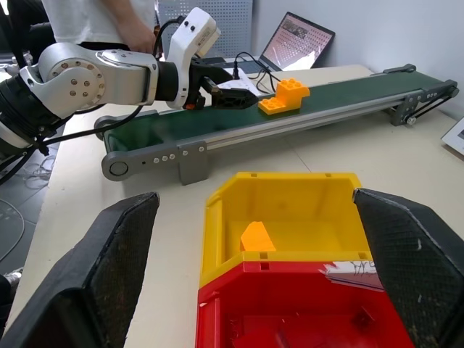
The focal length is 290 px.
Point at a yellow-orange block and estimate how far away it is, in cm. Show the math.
Position in the image: (255, 239)
Edges: (241, 236), (269, 236)
Span in pixels = 269 − 241 = 28 px
Actual span ≈ 3.0 cm
Depth = focal length × actual span / span in pixels = 290 × 3.0 / 28 = 31.1 cm
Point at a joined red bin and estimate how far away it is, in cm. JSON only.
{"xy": [266, 304], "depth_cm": 25.8}
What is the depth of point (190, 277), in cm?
31.1
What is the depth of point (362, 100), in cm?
52.2
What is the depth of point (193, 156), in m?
0.40
